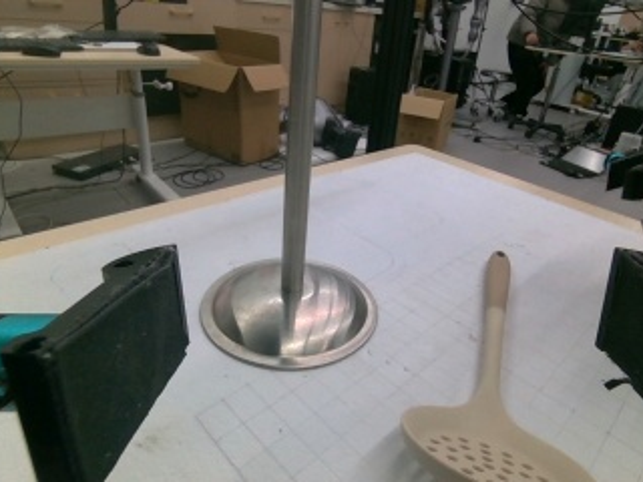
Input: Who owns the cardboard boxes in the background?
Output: Can't tell from the photo.
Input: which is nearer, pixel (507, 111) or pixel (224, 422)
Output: pixel (224, 422)
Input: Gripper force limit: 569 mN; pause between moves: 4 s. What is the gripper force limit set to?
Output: 569 mN
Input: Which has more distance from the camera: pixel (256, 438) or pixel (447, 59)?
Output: pixel (447, 59)
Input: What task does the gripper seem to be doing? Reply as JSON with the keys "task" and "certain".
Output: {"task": "possibly handling kitchen items on a table", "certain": false}
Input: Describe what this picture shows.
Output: Between two black gripper fingers, a white tabletop holds a round metal dish with a metal rod in front of or in it and a beige slotted utensil, with cardboard boxes and desks in the room behind.
